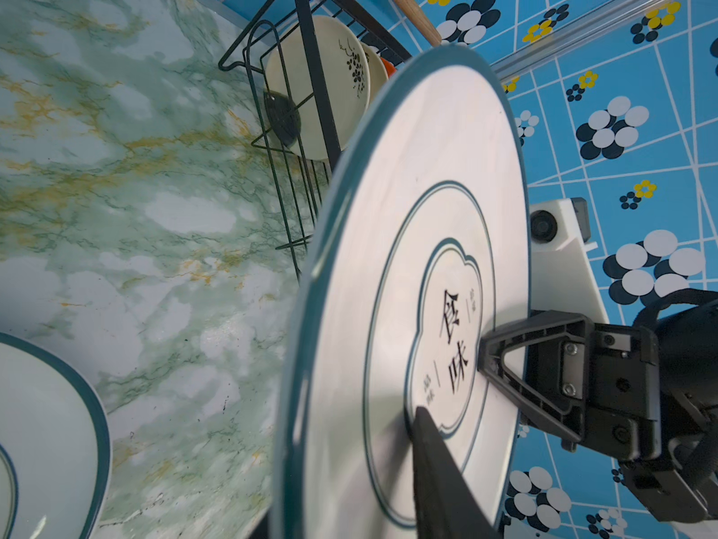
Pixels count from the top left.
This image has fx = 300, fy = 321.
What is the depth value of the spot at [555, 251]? 19.3 cm
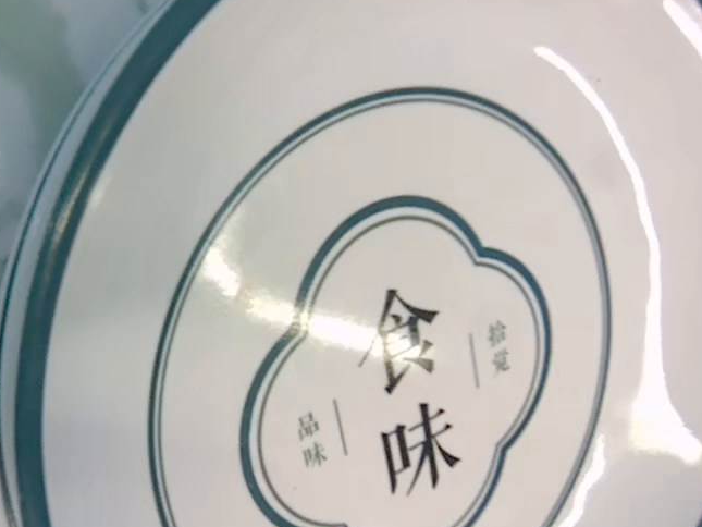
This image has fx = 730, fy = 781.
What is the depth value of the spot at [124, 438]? 12.0 cm
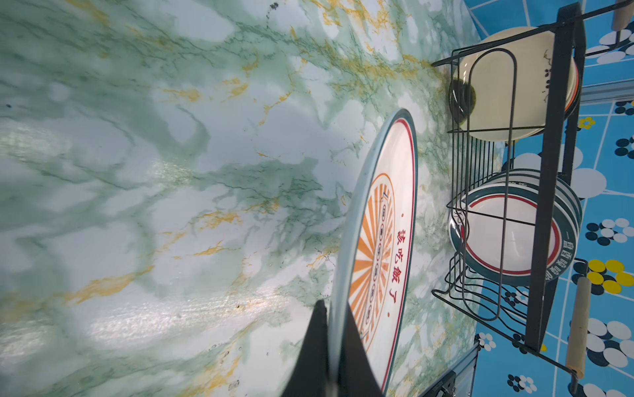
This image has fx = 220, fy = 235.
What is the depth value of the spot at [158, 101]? 13.7 cm
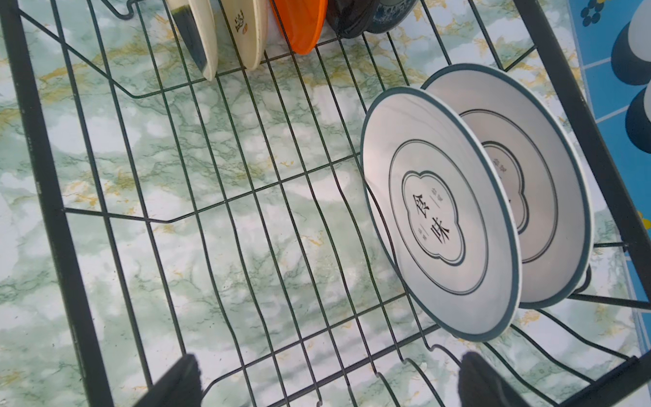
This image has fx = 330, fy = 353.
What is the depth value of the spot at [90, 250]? 29.9 cm
